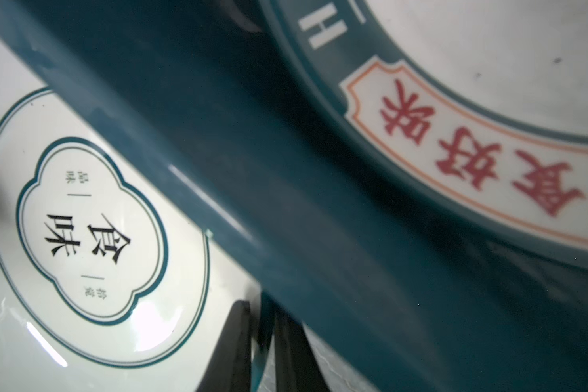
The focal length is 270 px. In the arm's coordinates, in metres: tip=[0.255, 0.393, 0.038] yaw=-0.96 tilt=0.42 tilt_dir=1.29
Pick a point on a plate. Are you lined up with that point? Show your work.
Plate: at (93, 297)
Spot straight below the gripper: (259, 306)
Offset right in the picture ≈ -0.085 m
Offset up in the picture ≈ -0.017 m (measured in the arm's xy plane; from this camera angle, the point appears above the landing spot)
Picture right, in the arm's axes = (cos(yaw), sin(yaw)) = (cos(-0.96), sin(-0.96)) = (0.574, -0.819)
Picture up, in the arm's axes = (-sin(yaw), cos(yaw)) = (0.819, 0.574)
Move = offset right × picture right + offset up × picture up = -0.085 × (0.574, -0.819) + (-0.017) × (0.819, 0.574) = (-0.063, 0.060) m
Goal = tip + move = (0.255, 0.393) + (-0.063, 0.060) = (0.192, 0.453) m
Length of the move = √((-0.063)² + 0.060²) = 0.087 m
Lined up (within 0.02 m)? 0.087 ≥ 0.02, so no
